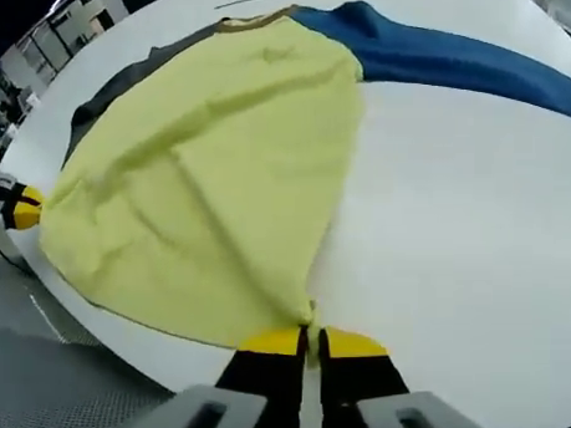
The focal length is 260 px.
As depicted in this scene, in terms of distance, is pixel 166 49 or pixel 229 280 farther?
pixel 166 49

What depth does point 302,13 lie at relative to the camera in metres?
0.275

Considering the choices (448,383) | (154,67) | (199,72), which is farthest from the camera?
(154,67)

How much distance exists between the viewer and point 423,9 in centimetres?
24.1

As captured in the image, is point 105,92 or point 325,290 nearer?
point 325,290

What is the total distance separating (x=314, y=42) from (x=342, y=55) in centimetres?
4.6

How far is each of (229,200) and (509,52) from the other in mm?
333

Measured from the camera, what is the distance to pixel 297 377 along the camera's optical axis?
72mm

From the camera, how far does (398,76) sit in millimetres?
183

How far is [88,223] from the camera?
19.1 cm

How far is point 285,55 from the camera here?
226mm

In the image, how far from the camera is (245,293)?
13.2cm

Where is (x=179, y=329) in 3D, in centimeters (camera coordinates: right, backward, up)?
(-6.4, -13.6, -6.8)

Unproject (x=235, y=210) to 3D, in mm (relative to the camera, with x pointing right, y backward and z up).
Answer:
(-29, -153, 2)

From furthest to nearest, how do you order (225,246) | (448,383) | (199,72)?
1. (199,72)
2. (225,246)
3. (448,383)

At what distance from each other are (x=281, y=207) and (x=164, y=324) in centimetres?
10.3

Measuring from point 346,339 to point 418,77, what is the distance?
0.205m

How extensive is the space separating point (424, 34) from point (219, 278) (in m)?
0.303

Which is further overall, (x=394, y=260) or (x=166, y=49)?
(x=166, y=49)

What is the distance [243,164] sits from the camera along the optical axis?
0.171m

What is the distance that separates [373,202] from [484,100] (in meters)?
0.142

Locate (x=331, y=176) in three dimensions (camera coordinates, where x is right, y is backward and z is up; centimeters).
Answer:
(2.8, -15.5, 2.3)

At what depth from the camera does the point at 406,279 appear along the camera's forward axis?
120 mm
